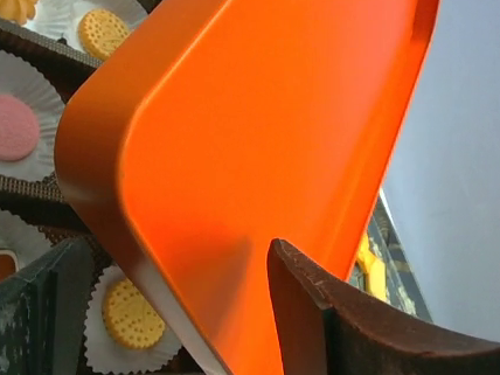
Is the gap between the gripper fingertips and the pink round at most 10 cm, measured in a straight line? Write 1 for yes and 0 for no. 0
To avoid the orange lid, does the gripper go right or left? Left
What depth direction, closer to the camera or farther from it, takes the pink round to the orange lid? Closer
